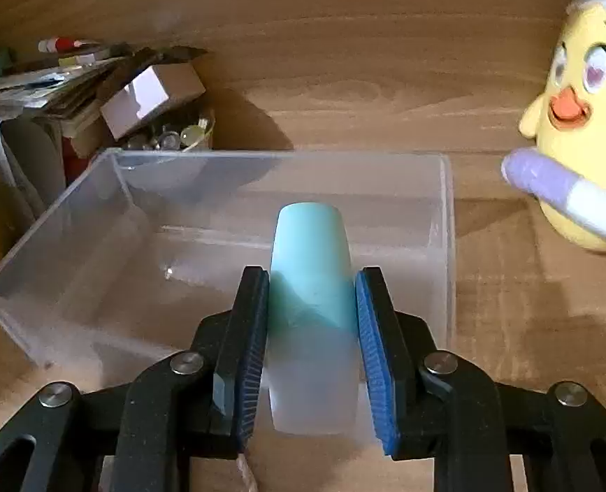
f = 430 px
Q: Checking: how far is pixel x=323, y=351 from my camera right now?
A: 10.9 centimeters.
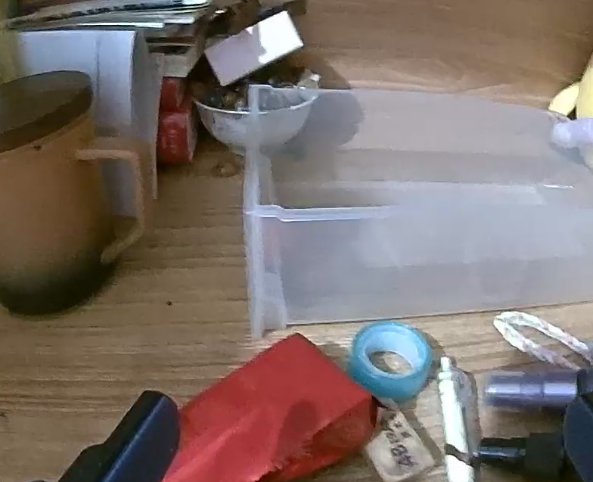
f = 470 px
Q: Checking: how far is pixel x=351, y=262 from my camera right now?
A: 21.7 centimeters.
